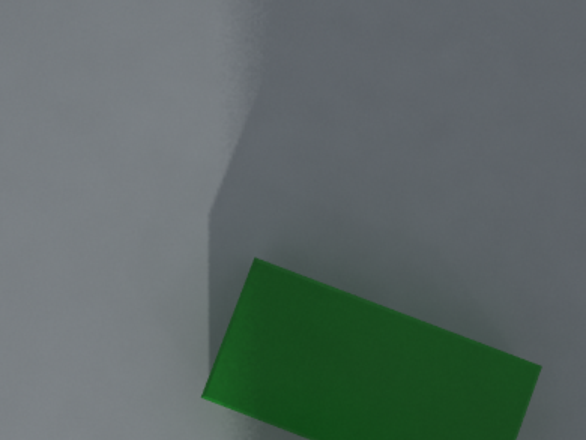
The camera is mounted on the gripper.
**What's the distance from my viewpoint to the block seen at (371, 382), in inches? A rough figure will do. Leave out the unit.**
9

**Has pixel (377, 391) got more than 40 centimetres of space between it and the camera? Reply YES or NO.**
NO

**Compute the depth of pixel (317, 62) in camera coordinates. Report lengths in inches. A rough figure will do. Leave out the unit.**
10

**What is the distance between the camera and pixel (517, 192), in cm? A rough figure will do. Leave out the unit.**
25

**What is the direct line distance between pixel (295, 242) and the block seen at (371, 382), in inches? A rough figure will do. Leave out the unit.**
2

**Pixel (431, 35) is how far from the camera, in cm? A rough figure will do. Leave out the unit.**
25

